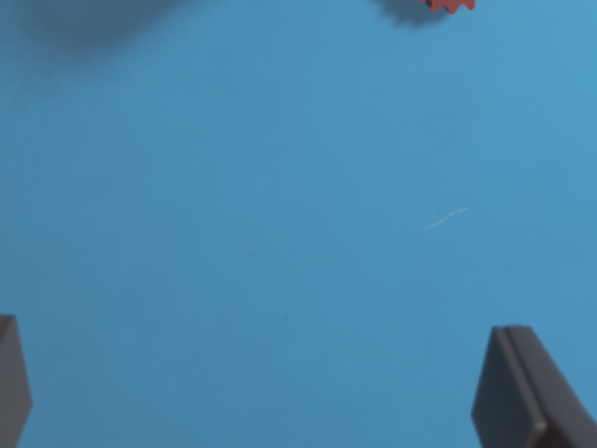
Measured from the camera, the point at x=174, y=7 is 37 centimetres away.
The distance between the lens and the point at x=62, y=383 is 51 centimetres.
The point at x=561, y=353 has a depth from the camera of 51 centimetres.
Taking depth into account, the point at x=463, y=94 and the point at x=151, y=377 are 29 centimetres apart.
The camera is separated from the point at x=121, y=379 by 51 centimetres.
